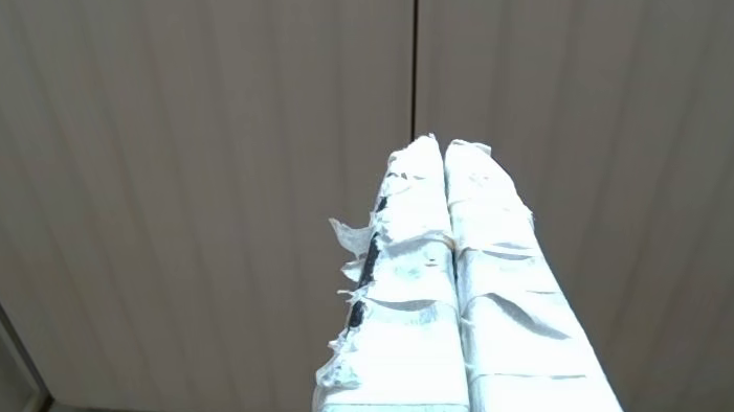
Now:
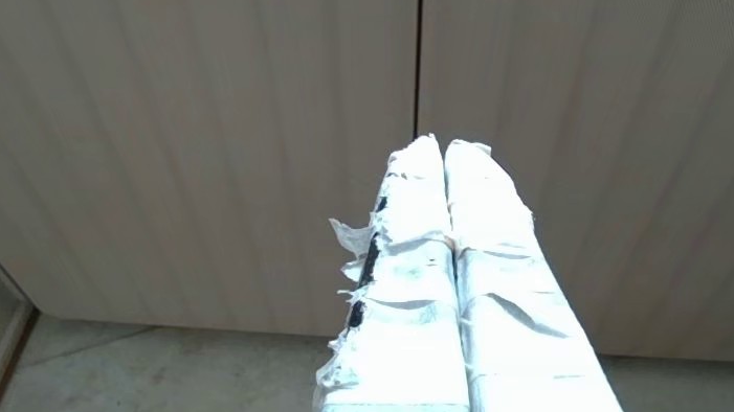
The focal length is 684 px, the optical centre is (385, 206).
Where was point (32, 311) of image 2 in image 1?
[45, 399]
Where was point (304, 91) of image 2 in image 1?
[316, 172]
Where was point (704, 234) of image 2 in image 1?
[674, 308]
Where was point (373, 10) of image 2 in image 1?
[376, 101]
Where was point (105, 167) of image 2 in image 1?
[136, 246]
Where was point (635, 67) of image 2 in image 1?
[595, 149]
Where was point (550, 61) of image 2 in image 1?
[523, 144]
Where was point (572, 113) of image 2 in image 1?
[545, 191]
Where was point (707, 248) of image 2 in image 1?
[678, 322]
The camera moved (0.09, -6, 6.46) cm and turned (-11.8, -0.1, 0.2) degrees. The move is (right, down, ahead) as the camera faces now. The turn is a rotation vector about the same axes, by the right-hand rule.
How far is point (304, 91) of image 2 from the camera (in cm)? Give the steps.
Same point in image 1: (316, 172)
Lens distortion: small
Corrected for the turn = (316, 172) rotated by (11.8, 0.1, -0.2) degrees = (315, 28)
Parallax in y = 28 − 91 = -63 px
Pixels from centre = 28 − 206 = -178 px
Depth = (focal length × move down − pixels from centre × move ahead) / parallax = (684 × (-6) − (-178) × 6.46) / (-63) = (-4104 − (-1149.88)) / (-63) = -2954.12 / (-63) = 46.9 cm
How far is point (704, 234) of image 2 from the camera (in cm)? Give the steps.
Same point in image 1: (674, 308)
Lens distortion: small
Corrected for the turn = (674, 308) rotated by (11.8, 0.1, -0.2) degrees = (673, 165)
Parallax in y = 165 − 234 = -69 px
Pixels from centre = 165 − 206 = -41 px
Depth = (focal length × move down − pixels from centre × move ahead) / parallax = (684 × (-6) − (-41) × 6.46) / (-69) = (-4104 − (-264.86)) / (-69) = -3839.14 / (-69) = 55.6 cm
